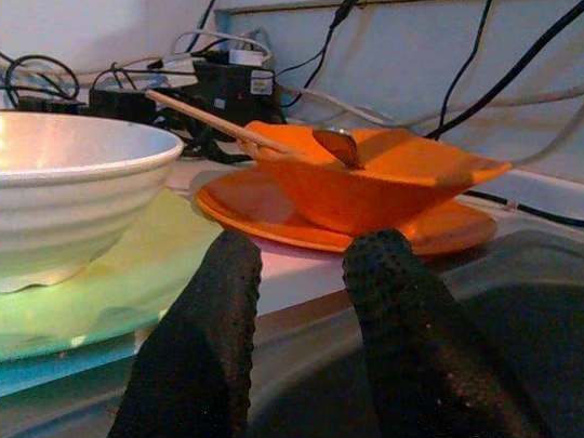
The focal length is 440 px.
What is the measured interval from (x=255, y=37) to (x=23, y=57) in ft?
1.204

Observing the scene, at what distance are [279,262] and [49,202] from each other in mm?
149

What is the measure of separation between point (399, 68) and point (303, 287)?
367 mm

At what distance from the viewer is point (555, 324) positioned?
0.295 metres

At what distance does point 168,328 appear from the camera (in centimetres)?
6.9

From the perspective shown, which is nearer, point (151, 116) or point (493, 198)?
point (493, 198)

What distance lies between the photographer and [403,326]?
0.234ft

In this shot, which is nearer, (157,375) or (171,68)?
(157,375)

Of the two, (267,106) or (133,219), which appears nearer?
(133,219)

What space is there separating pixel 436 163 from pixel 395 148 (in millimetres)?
48

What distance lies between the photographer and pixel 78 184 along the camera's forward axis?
0.504 feet

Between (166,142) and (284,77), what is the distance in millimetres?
502

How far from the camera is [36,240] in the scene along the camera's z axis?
164 millimetres

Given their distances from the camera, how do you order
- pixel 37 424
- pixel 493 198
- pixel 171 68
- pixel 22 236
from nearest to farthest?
pixel 37 424
pixel 22 236
pixel 493 198
pixel 171 68

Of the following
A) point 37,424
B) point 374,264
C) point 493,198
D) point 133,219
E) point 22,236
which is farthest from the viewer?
point 493,198

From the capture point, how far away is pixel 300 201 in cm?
30.6

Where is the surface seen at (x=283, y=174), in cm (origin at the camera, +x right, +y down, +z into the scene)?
(-0.5, -2.9, 28.3)

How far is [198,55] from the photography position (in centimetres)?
67.4

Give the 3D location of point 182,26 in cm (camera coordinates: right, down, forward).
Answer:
(-20.0, -35.0, 78.3)

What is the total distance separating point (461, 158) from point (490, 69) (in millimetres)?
131

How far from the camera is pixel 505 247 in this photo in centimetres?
33.7

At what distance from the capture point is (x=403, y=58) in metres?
0.513

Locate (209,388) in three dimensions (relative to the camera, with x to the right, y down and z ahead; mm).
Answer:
(-12, 24, 61)
